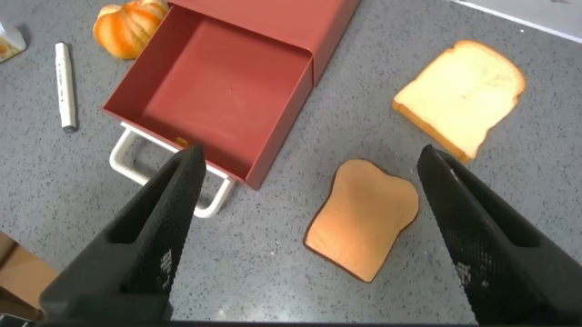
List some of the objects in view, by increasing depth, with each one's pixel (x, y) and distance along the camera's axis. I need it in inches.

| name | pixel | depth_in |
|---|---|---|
| white bread slice | [470, 87] | 13.5 |
| white object | [121, 147] | 13.8 |
| orange pumpkin | [125, 30] | 15.4 |
| red drawer box | [232, 78] | 15.5 |
| white marker | [64, 73] | 16.4 |
| brown cardboard box | [24, 276] | 16.5 |

